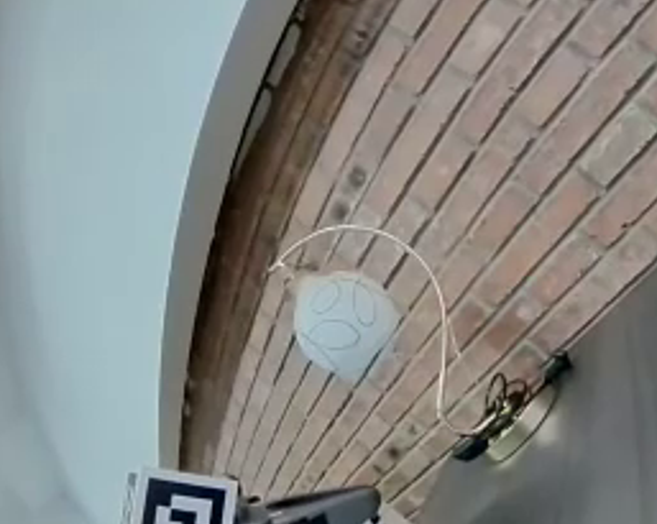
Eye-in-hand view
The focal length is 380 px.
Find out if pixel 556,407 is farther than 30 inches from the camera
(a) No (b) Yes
a
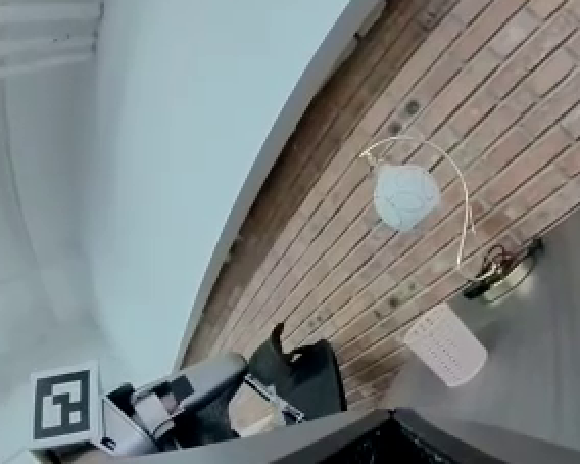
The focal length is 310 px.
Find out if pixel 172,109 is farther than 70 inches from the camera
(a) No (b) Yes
a
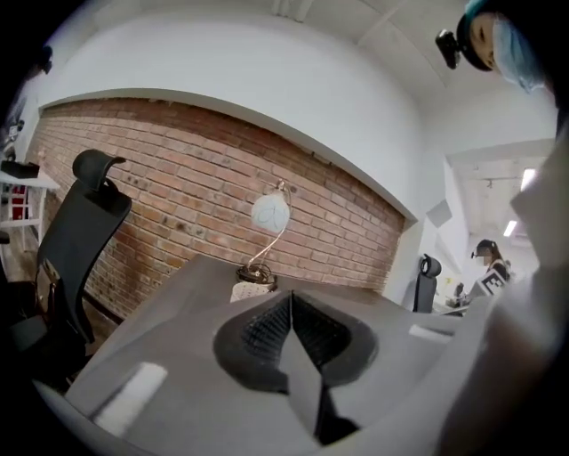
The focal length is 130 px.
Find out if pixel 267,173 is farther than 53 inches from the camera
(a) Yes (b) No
b
